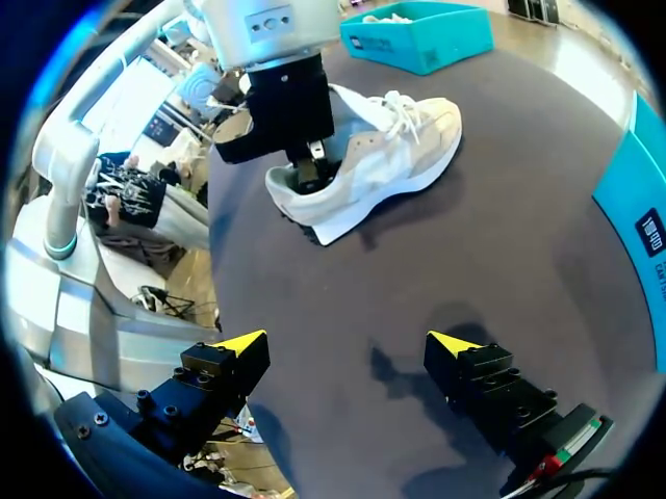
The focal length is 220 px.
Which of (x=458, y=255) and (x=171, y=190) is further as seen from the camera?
(x=171, y=190)

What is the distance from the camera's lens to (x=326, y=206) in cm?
25.0

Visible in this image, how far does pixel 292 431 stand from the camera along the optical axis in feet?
0.79

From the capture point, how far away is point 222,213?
48.1 cm

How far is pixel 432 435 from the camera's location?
17.4cm

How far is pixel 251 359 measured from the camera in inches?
3.56

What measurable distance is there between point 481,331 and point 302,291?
0.781ft

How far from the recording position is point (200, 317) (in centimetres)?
166.6

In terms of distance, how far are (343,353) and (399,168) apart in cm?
23.4

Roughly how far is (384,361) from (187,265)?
2.65 m

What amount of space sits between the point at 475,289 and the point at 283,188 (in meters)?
0.24

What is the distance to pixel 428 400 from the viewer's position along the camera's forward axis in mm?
192

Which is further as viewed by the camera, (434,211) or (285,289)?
(285,289)

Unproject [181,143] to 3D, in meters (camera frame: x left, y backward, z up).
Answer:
(3.224, -2.918, 2.168)

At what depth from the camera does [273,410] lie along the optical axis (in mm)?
266

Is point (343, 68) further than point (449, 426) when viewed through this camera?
Yes

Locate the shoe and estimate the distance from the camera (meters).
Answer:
(381, 157), 0.220 meters

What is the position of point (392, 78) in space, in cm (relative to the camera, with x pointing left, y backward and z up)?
(-10.5, -37.7, 41.1)
